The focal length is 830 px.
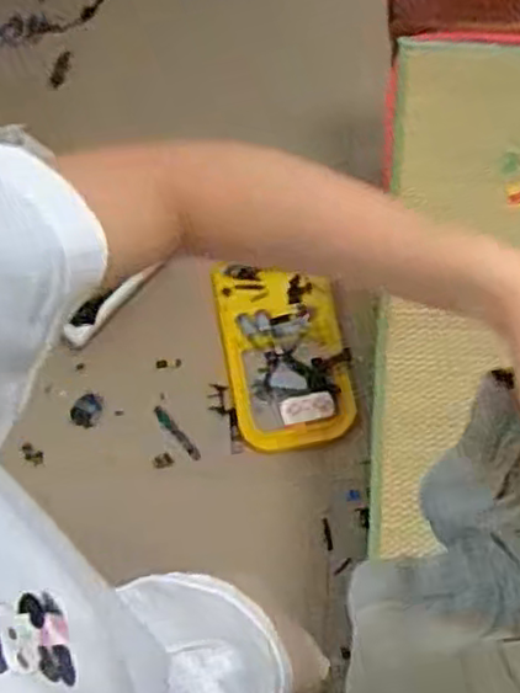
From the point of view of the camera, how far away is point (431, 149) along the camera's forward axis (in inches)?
46.36

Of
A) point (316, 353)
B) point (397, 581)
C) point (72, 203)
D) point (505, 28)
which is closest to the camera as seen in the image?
point (72, 203)

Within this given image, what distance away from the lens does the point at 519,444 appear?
14.95 inches

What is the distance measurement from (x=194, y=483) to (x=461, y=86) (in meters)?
0.80

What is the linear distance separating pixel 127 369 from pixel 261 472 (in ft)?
1.02

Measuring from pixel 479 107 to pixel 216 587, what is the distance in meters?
0.85

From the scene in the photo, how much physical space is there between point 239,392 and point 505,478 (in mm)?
1125

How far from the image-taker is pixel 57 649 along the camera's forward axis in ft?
1.01

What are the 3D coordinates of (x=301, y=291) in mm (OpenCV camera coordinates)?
(79, -104, 1570)

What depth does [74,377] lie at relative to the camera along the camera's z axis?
61.07 inches

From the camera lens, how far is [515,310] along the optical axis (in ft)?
1.19

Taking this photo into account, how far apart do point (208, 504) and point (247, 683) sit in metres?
0.92

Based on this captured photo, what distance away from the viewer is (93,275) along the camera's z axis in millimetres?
379

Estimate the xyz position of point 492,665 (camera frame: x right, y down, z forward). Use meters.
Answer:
(0.103, 0.141, 0.361)

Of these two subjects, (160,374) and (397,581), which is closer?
(397,581)

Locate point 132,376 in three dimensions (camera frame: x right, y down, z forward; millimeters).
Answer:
(-228, 53, 1539)

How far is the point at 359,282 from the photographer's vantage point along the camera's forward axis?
410 mm

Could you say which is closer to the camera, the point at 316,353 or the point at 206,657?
the point at 206,657

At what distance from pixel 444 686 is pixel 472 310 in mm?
182

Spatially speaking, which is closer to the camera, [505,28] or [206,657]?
[206,657]

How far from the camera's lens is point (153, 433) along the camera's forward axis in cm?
151.1

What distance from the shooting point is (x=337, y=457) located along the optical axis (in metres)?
1.44

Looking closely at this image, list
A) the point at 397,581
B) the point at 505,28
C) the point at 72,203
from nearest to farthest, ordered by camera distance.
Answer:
the point at 72,203 < the point at 397,581 < the point at 505,28
